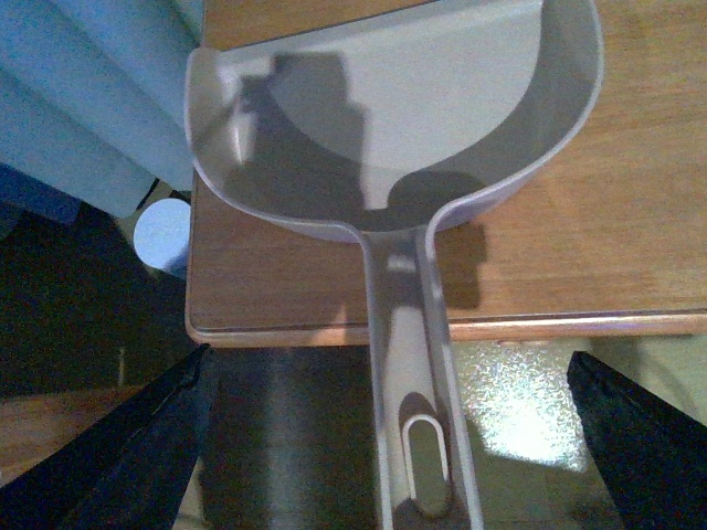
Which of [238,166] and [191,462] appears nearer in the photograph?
[191,462]

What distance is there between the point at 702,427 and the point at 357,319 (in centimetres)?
18.9

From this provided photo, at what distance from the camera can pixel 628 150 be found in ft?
0.806

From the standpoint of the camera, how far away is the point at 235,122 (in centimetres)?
29.5

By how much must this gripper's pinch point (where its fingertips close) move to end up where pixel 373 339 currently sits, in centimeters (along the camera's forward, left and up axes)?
(7.3, 0.1, -0.6)

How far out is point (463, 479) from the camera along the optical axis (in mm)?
136

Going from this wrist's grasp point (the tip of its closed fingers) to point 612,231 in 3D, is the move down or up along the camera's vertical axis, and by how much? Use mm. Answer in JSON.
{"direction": "up", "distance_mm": 43}

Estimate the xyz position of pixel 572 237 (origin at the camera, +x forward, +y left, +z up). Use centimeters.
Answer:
(24.0, -12.0, 1.8)

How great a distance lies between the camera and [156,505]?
7.5cm

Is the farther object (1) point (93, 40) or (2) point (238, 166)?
(1) point (93, 40)

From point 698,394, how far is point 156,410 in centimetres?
80.1

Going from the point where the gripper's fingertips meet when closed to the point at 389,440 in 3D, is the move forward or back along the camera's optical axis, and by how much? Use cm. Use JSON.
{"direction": "forward", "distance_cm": 5.5}

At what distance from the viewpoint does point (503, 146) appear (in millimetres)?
255

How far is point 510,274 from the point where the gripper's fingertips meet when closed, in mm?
160

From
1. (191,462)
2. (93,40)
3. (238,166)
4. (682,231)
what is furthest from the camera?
(93,40)

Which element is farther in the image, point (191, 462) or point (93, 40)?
point (93, 40)

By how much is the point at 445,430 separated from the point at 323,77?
0.775 feet

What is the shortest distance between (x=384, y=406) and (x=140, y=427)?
105mm

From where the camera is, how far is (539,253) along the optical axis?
0.241 meters

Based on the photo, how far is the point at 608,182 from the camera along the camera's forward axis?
0.799 ft

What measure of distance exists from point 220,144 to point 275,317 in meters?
0.113

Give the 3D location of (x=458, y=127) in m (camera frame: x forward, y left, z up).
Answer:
(0.267, -0.064, 0.087)

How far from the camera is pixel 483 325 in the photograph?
239 millimetres

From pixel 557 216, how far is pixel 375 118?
125 millimetres

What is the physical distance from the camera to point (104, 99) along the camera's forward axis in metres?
0.497

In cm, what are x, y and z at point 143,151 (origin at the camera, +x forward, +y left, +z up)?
(59.3, 28.4, 16.2)

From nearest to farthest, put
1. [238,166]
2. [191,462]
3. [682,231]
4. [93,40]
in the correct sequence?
1. [191,462]
2. [682,231]
3. [238,166]
4. [93,40]
